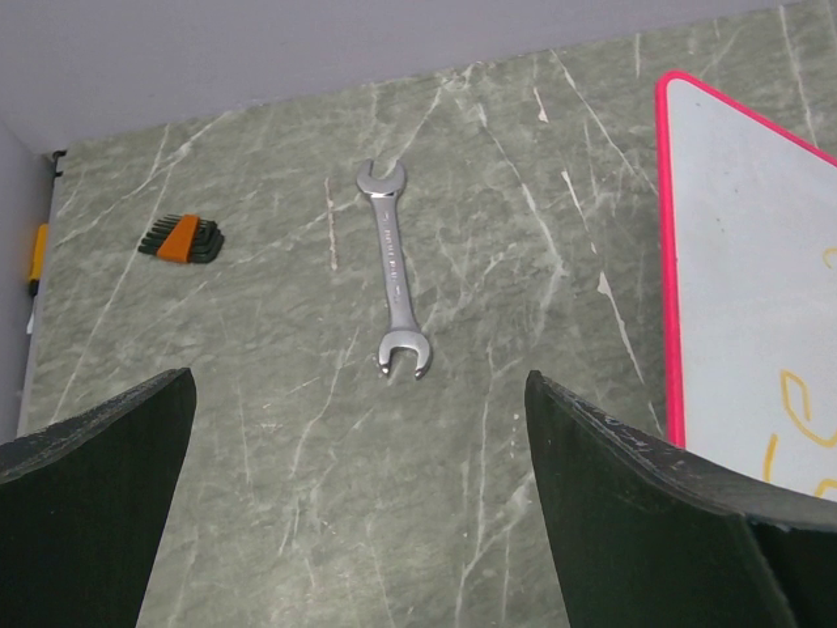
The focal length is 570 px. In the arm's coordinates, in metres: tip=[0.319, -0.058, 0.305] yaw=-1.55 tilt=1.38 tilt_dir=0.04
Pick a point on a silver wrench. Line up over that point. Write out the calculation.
Silver wrench: pixel (404, 336)
Going straight down, the gripper lands at: (413, 533)
Offset right in the picture ≈ -0.004 m
Offset up in the picture ≈ 0.151 m
Picture right, in the arm's axes = (cos(yaw), sin(yaw)) = (cos(-1.55), sin(-1.55)) = (0.021, -1.000)
Picture up, in the arm's axes = (-sin(yaw), cos(yaw)) = (1.000, 0.021)
Move = offset right × picture right + offset up × picture up = -0.004 × (0.021, -1.000) + 0.151 × (1.000, 0.021) = (0.151, 0.007) m
Target = tip + move = (0.319, -0.058) + (0.151, 0.007) = (0.470, -0.051) m
Length of the move = √(0.151² + 0.007²) = 0.151 m
Lined up to begin with (within 0.02 m)? 0.151 ≥ 0.02, so no
